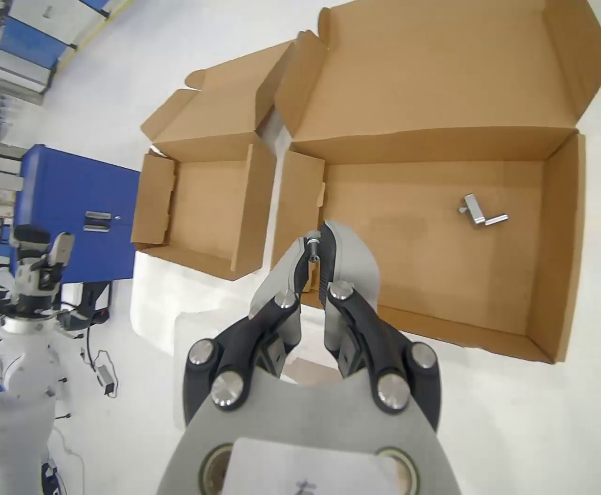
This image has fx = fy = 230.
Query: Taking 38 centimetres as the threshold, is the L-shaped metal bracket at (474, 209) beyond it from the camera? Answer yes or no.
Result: No
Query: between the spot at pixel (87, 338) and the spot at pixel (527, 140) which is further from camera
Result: spot at pixel (87, 338)
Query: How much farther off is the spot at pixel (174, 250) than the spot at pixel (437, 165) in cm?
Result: 19.5
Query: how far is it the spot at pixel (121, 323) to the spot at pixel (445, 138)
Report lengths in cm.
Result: 279.1
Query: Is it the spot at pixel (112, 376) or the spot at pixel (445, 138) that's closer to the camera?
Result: spot at pixel (445, 138)
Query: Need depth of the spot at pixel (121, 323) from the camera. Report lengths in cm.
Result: 202.9
